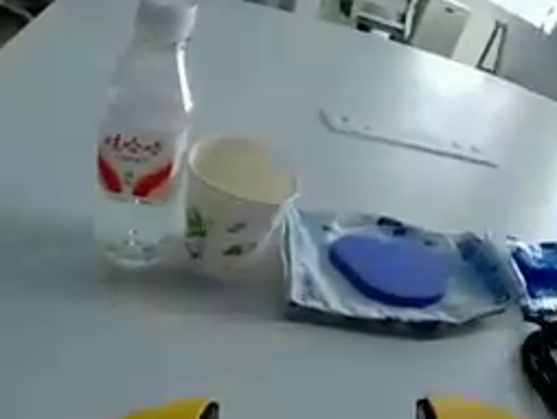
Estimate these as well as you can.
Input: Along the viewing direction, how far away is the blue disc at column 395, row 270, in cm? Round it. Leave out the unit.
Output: 37
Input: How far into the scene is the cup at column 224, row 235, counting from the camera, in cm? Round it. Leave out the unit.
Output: 28
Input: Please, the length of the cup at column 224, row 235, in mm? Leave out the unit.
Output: 89
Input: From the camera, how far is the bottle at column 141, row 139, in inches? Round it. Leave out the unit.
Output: 9
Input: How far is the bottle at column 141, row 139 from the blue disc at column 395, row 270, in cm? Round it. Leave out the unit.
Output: 22
